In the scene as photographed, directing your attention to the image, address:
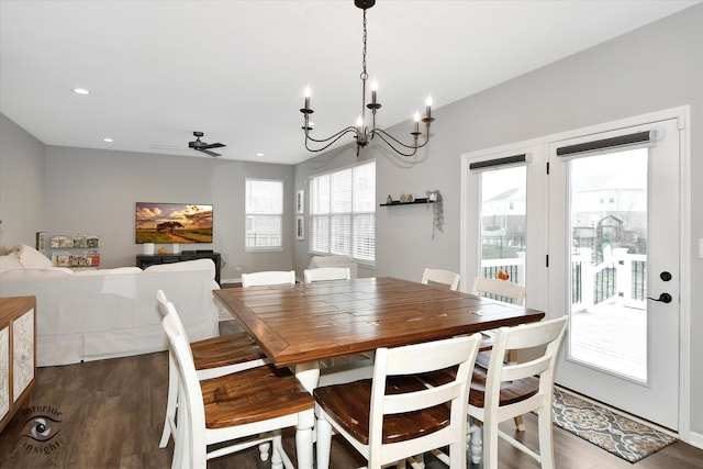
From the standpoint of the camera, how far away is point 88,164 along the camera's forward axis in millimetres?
6973

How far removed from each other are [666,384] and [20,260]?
6.16m

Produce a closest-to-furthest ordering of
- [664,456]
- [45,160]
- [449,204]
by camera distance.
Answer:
[664,456] → [449,204] → [45,160]

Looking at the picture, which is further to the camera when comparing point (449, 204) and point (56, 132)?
point (56, 132)

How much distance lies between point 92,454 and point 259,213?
21.5ft

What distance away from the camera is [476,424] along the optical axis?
212cm

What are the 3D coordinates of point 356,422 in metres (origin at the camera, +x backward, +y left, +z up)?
(-1.43, -0.02, -0.71)

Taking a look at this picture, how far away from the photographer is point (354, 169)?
20.6 ft

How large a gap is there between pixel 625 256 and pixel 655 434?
1153 millimetres

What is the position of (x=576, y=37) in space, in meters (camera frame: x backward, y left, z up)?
(-2.76, -1.63, 1.42)

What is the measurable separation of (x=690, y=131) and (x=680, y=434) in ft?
6.20

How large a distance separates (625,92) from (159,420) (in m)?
3.92

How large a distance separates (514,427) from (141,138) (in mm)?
6434

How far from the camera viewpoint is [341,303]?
2174 millimetres

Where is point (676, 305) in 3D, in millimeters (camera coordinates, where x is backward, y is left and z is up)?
(-2438, -2076, -457)

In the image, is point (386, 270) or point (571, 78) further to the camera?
point (386, 270)

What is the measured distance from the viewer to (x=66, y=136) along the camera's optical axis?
6.05 metres

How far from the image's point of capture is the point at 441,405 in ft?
5.30

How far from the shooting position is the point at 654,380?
253 cm

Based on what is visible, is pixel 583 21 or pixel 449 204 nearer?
pixel 583 21

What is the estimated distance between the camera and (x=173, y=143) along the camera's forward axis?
648 centimetres

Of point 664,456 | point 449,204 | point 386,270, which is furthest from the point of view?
point 386,270

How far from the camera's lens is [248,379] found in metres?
1.83
